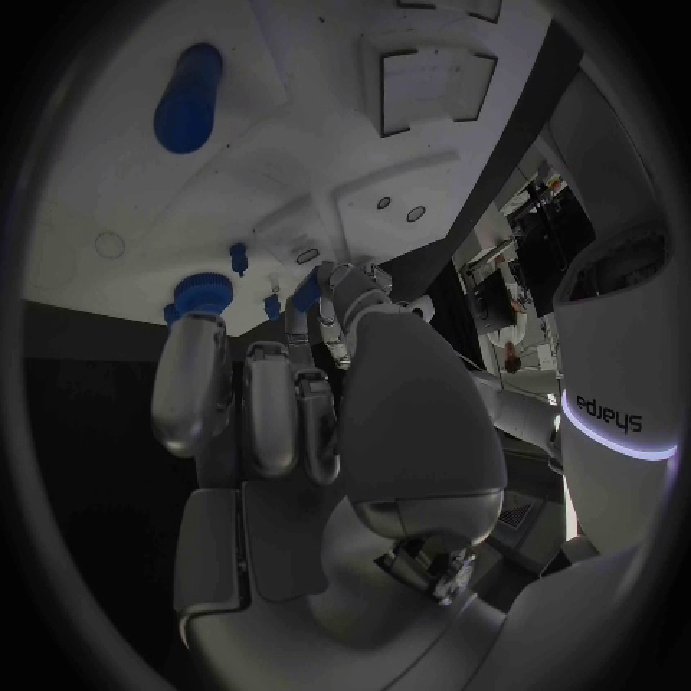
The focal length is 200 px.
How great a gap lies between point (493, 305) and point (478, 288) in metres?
0.180

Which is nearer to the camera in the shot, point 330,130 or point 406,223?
point 330,130

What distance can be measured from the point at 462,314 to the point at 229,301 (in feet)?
5.273

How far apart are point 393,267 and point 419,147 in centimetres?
22.1

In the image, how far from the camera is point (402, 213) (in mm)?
171

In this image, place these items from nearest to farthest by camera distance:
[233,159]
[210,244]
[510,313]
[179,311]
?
1. [233,159]
2. [210,244]
3. [179,311]
4. [510,313]

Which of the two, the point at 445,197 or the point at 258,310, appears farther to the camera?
the point at 258,310

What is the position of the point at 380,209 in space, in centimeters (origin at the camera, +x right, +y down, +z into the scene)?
(3.6, -9.8, 15.6)

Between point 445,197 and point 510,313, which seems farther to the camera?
point 510,313

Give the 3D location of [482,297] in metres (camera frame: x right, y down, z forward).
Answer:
(1.160, -0.312, 1.309)

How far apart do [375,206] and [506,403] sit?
0.537 meters

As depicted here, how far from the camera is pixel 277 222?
0.424ft

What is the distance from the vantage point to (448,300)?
1.413m

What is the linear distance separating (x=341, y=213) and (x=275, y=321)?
23.3 cm

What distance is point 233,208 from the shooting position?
0.353 feet

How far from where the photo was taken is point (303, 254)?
18.0 cm

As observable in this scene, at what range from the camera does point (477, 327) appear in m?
1.426

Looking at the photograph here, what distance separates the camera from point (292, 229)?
14.2 centimetres

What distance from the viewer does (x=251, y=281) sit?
7.79 inches

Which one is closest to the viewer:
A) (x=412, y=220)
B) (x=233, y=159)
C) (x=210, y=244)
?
(x=233, y=159)

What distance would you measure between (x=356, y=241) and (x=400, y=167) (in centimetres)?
8.2

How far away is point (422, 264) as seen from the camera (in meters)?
0.363

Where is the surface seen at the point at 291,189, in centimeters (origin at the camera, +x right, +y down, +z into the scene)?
(-3.4, -8.7, 11.6)
